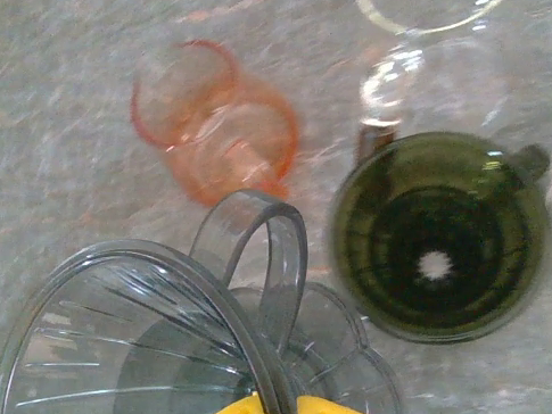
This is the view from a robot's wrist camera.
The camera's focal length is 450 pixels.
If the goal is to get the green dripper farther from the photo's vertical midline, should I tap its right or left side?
Left.
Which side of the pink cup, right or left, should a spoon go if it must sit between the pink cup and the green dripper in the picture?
Right.
